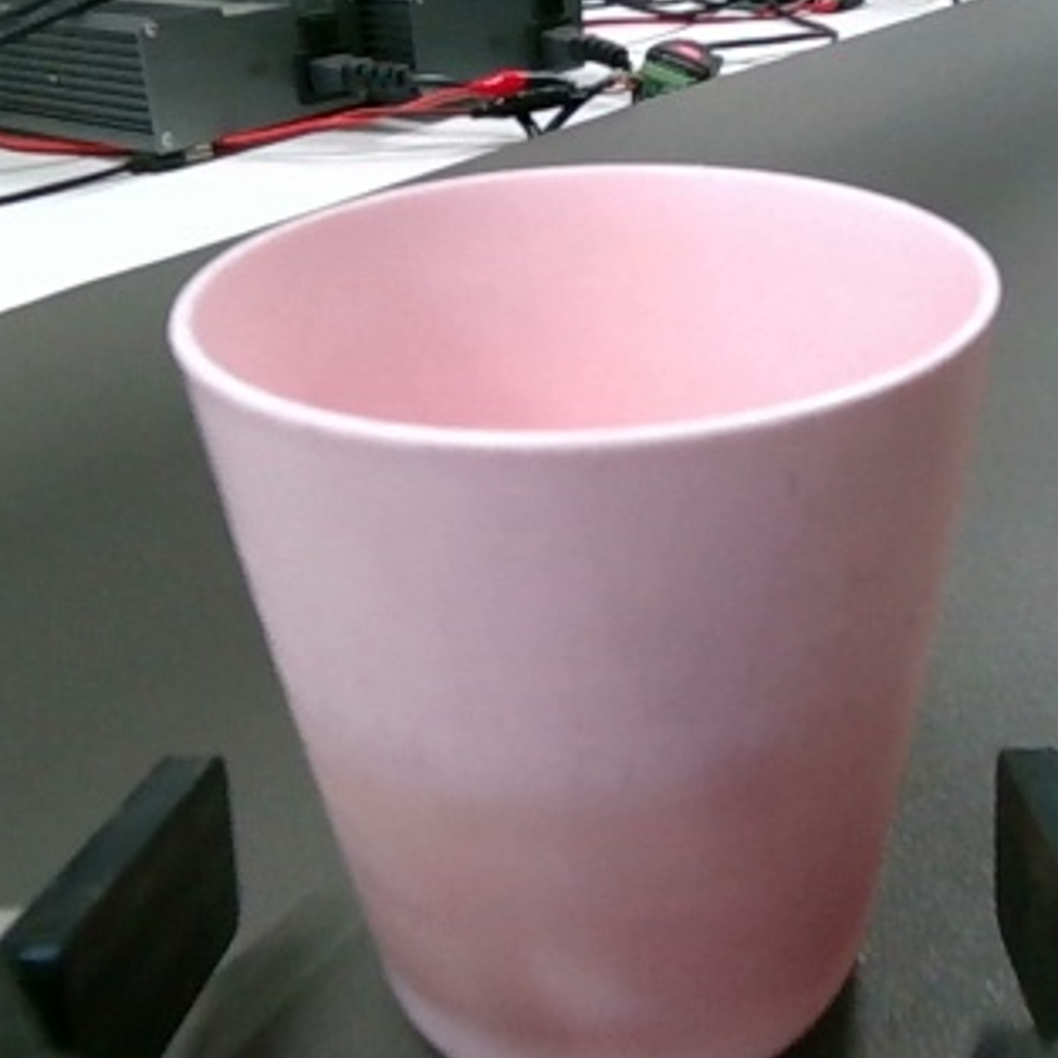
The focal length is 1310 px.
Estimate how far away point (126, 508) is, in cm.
25.1
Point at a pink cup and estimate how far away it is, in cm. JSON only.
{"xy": [593, 451], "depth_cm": 8.9}
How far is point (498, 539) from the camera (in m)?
0.09
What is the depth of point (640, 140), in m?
0.53
